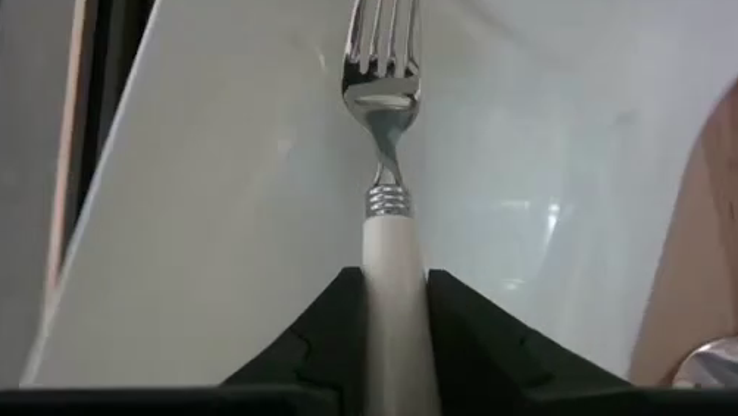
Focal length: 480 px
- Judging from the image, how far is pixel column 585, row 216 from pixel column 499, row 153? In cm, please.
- 4 centimeters
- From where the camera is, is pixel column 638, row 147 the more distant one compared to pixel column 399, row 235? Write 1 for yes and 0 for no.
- 1
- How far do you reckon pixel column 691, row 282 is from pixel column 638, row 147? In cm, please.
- 5 centimeters
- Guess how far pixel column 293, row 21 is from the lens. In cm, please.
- 16 centimeters
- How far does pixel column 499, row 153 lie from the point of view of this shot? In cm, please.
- 18 centimeters
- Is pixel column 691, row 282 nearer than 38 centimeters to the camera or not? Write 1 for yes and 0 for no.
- 1
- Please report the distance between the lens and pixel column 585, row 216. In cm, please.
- 17 centimeters
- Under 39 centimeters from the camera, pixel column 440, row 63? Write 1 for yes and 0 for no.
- 1
